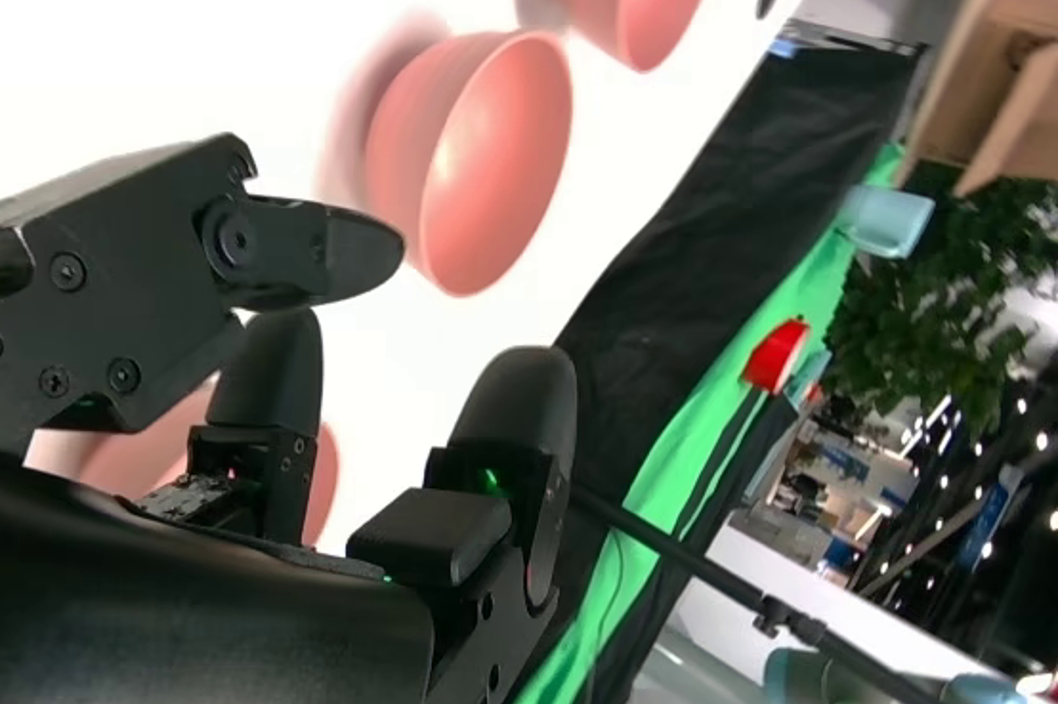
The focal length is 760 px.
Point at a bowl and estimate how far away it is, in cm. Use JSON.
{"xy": [470, 126], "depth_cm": 38.1}
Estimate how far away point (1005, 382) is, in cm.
348.2
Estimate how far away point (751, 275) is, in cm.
90.9
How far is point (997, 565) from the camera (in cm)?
511.2
